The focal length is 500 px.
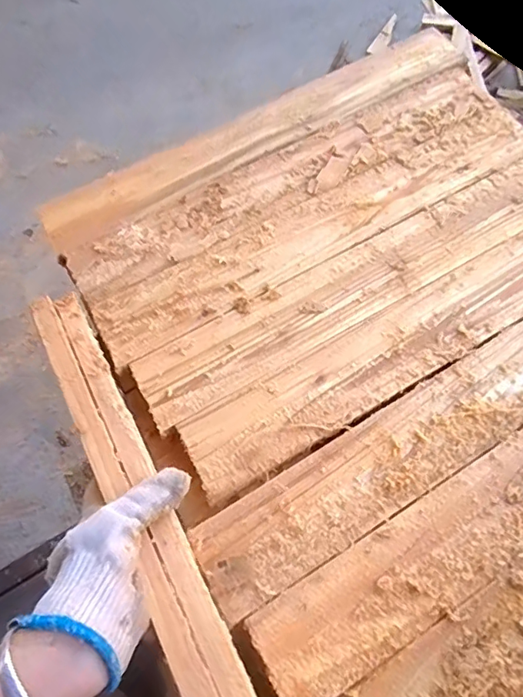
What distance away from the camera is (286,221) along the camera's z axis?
0.50 metres

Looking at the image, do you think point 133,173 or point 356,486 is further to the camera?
point 133,173

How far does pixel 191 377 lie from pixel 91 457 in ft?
0.34

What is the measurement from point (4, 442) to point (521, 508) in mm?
1647

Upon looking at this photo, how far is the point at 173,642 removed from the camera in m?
0.33

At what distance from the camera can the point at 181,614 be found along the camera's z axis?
0.34m

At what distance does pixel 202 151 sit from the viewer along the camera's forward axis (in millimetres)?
551

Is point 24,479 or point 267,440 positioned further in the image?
point 24,479

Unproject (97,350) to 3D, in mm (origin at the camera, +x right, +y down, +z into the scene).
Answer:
(-145, 2, 440)

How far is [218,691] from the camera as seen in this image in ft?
1.04

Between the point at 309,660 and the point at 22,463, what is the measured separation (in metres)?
1.53

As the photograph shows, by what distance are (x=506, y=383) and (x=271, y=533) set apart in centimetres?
23.4

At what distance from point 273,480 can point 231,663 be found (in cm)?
12.6

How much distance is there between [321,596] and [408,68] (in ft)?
1.88

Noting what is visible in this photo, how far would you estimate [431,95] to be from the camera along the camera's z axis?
56.9 cm

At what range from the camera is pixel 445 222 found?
0.50 metres

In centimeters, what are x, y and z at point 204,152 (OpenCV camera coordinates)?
(-6.2, -21.6, 55.2)

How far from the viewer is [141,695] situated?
0.58 meters

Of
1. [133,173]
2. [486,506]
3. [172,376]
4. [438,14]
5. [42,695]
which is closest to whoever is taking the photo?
[42,695]

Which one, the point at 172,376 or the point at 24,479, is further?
the point at 24,479

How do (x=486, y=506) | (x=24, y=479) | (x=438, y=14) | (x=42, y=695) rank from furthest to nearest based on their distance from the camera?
(x=438, y=14), (x=24, y=479), (x=486, y=506), (x=42, y=695)

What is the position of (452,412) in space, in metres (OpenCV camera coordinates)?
(0.158, 0.053, 0.414)

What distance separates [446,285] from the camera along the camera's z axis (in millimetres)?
470
